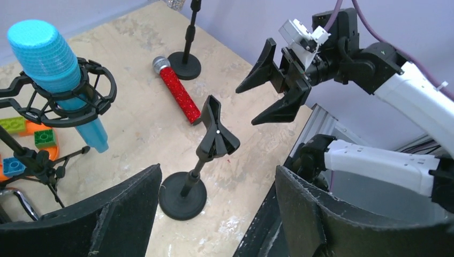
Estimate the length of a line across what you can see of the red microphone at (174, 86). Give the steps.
True span ~ 22.4 cm
Edge pixels: (156, 58), (199, 122)
Apparent span = sqrt((199 - 156)**2 + (122 - 58)**2) = 77 px
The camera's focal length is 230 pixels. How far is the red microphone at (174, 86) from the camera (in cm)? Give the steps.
Distance from the camera = focal length * true span / apparent span = 230 * 22.4 / 77 = 66.9 cm
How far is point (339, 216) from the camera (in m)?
0.067
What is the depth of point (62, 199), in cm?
45.2
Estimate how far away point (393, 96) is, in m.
0.370
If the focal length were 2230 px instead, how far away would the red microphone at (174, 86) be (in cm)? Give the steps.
Distance from the camera = focal length * true span / apparent span = 2230 * 22.4 / 77 = 648.7 cm
